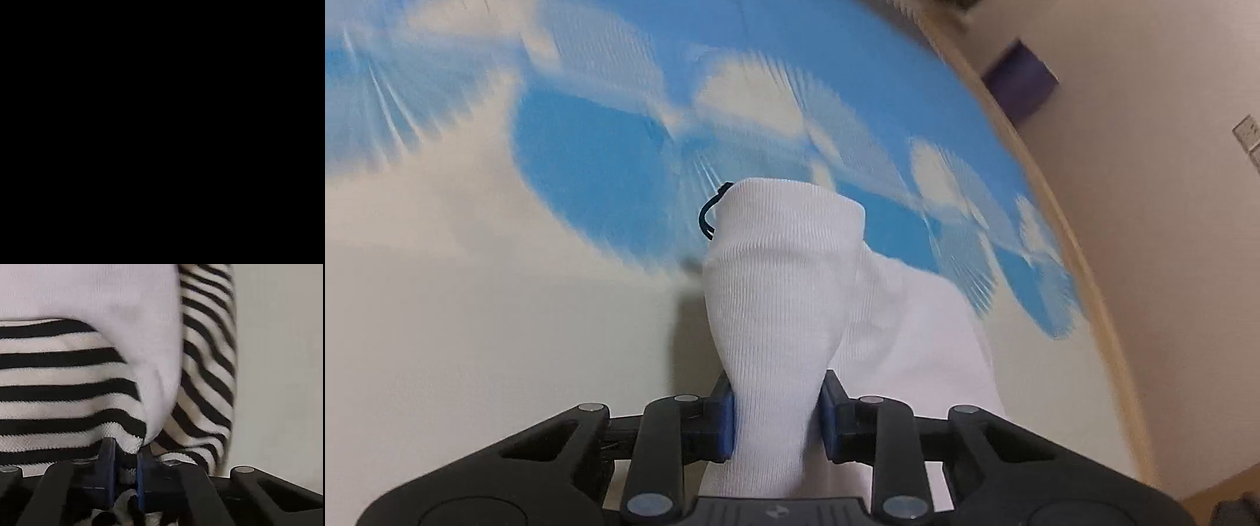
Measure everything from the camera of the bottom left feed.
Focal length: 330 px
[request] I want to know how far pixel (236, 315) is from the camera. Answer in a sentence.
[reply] From where the picture was taken, pixel (236, 315) is about 22.7 cm away.
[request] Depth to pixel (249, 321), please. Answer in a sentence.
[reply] Pixel (249, 321) has a depth from the camera of 22.9 cm.
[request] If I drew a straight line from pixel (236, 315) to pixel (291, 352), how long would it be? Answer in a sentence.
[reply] The distance separating pixel (236, 315) and pixel (291, 352) is roughly 4.7 cm.
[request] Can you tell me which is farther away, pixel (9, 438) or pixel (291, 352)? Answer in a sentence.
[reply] Measured from the camera, the farther of pixel (9, 438) and pixel (291, 352) is pixel (291, 352).
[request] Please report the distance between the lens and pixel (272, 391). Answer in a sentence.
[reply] Relative to the camera, pixel (272, 391) sits at a depth of 21.0 cm.
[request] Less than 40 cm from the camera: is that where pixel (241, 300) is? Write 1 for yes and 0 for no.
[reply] 1
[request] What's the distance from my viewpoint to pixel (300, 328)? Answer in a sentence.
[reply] The depth at pixel (300, 328) is 22.5 cm.
